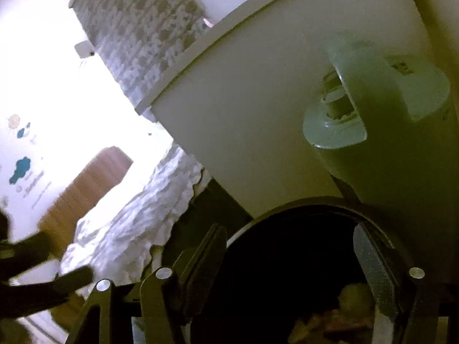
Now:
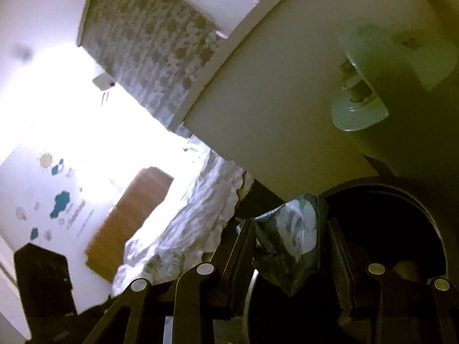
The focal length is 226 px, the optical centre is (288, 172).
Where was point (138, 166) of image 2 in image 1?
[101, 145]
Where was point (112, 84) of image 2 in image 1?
[92, 53]
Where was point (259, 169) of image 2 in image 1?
[218, 168]
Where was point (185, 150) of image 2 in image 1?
[149, 135]
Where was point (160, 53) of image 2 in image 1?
[145, 31]
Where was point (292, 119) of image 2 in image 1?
[261, 122]
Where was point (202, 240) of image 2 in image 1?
[152, 232]
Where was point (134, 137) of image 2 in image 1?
[102, 112]
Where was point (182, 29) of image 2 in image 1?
[171, 10]
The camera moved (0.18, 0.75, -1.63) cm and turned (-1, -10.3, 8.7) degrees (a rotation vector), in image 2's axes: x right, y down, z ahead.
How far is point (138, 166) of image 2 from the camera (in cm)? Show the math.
Same point in image 1: (101, 145)
Lens distortion: too large to triangulate
Depth by eye: about 250.2 cm
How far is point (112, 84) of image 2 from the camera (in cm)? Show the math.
Same point in image 1: (92, 53)
Lens distortion: too large to triangulate
Depth by eye: about 181.0 cm
